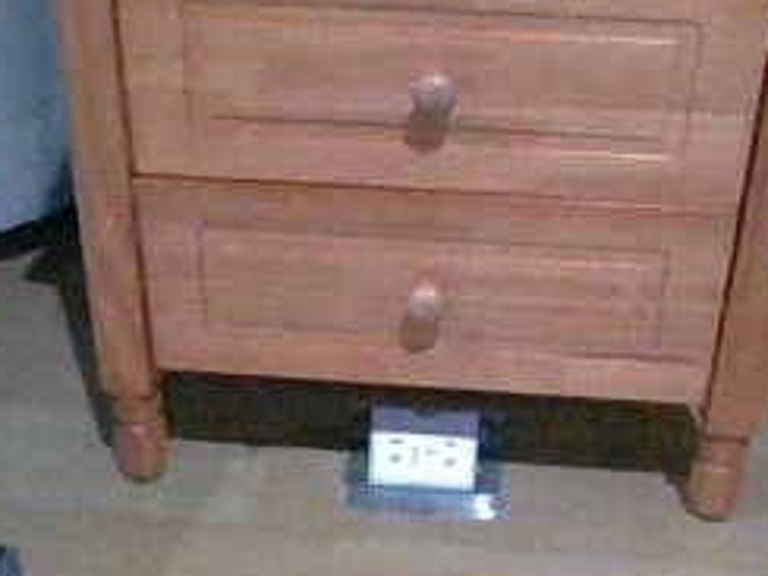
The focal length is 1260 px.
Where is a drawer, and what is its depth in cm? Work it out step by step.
Pixel: (316, 67)
Endpoints: (124, 55), (756, 90)
Size in the image = √((756 - 124)² + (90 - 55)²) = 633 px
True size ≈ 36.4 cm
Distance from the camera = focal length · true size / size in the image = 1260 · 36.4 / 633 = 72.5 cm
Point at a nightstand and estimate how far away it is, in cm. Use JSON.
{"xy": [454, 23], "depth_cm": 70.6}
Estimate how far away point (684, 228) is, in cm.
76.2
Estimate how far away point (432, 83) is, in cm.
71.9
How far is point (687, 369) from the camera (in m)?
0.810
